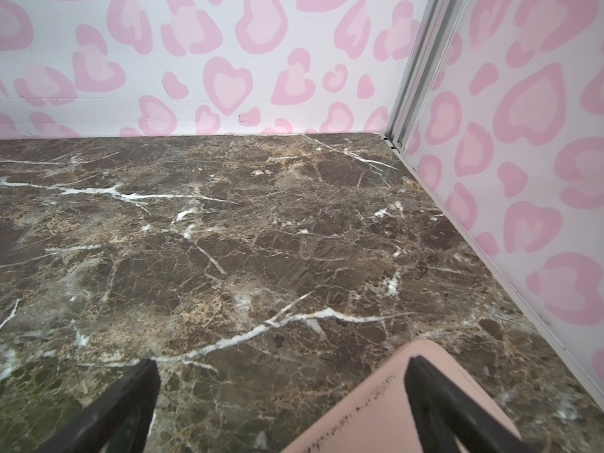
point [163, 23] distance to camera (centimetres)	31
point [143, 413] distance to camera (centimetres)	8
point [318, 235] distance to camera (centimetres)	26
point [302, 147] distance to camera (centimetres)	38
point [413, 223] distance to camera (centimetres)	29
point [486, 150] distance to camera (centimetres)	34
